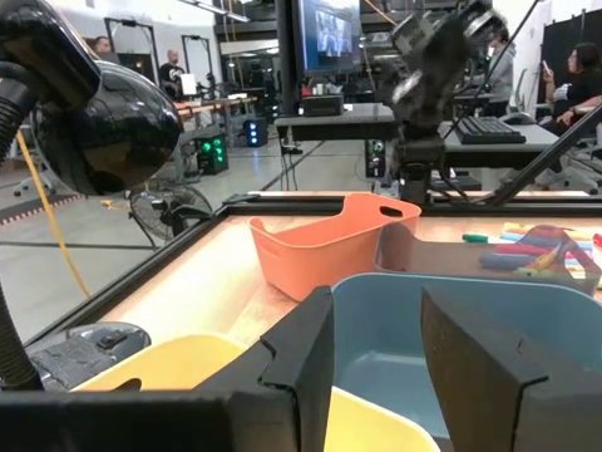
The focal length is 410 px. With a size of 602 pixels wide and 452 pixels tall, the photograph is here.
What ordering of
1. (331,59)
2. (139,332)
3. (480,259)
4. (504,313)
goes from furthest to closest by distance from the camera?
1. (331,59)
2. (480,259)
3. (139,332)
4. (504,313)

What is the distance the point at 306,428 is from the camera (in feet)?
0.22

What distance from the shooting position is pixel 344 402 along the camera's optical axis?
220mm

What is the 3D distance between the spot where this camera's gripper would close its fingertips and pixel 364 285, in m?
0.25

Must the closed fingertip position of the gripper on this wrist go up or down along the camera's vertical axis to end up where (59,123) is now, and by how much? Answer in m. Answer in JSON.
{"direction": "up", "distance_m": 0.103}

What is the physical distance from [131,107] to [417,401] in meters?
0.35

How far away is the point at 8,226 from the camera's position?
12.780ft

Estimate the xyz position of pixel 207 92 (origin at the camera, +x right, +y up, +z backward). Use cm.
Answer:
(-117.3, 169.4, -528.4)

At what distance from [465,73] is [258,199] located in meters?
0.48

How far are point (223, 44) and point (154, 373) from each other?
18.669 ft

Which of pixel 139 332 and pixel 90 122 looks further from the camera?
pixel 139 332

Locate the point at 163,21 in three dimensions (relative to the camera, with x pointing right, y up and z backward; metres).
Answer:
(-1.658, 2.478, -5.094)

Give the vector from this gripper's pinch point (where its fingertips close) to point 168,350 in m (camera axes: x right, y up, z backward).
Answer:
(-0.110, -0.066, -0.178)

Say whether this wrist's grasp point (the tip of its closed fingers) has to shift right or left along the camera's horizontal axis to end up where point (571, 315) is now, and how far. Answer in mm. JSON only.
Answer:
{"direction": "right", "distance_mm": 190}

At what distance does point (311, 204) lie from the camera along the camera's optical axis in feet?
2.62

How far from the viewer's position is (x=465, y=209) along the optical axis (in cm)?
71.1

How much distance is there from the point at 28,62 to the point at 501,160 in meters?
1.00

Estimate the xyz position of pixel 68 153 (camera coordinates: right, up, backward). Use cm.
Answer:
(-19.6, 6.1, -36.1)

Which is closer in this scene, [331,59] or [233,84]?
[331,59]

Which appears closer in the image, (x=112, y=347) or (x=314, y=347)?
(x=314, y=347)

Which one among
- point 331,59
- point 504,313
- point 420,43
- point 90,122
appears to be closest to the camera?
point 504,313

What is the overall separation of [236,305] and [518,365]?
44.3cm

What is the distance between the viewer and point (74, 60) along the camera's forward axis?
32.8cm

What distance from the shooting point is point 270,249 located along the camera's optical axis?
1.549ft

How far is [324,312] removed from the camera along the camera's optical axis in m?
0.09

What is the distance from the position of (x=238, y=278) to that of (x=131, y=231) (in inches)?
127.87

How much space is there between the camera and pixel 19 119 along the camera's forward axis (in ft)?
0.98
